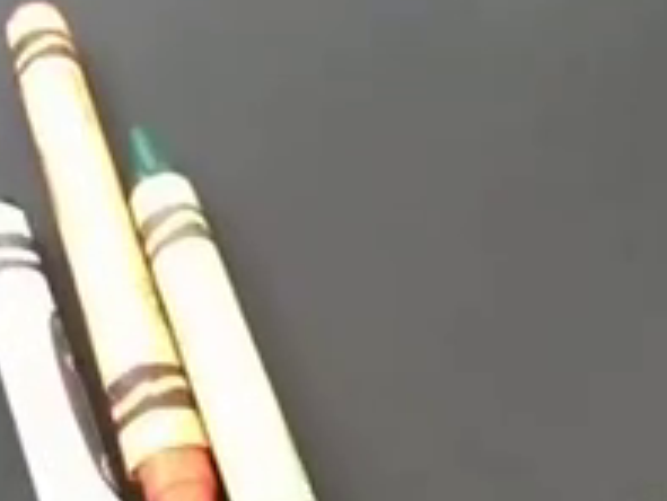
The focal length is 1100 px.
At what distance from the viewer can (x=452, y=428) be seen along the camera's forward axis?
13.0 cm

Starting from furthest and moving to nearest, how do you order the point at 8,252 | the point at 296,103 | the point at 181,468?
1. the point at 296,103
2. the point at 8,252
3. the point at 181,468

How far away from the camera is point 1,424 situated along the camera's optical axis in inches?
5.49

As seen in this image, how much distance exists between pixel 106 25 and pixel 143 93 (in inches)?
0.66

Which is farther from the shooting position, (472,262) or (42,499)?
(472,262)

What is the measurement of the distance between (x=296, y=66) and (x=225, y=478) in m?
0.070

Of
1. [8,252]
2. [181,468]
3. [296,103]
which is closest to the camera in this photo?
[181,468]

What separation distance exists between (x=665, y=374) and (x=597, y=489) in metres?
0.017

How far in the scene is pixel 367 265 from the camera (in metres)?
0.145

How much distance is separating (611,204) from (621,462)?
3.7 cm

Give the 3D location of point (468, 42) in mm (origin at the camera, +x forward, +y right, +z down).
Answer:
(166, 20, -30)

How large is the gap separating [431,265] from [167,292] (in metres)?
0.034

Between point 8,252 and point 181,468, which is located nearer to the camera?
point 181,468

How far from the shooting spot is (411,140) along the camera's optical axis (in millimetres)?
156

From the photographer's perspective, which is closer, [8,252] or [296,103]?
[8,252]

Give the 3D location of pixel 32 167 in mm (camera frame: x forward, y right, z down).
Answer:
(164, -43, -12)

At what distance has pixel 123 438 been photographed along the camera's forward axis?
0.412ft

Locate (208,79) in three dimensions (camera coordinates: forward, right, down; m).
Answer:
(0.169, -0.018, -0.025)

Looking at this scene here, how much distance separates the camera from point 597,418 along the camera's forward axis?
0.419 feet

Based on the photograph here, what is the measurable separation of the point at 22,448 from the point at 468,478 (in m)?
0.055

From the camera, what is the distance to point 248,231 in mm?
151

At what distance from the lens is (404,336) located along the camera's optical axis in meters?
0.138

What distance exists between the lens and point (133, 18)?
179mm
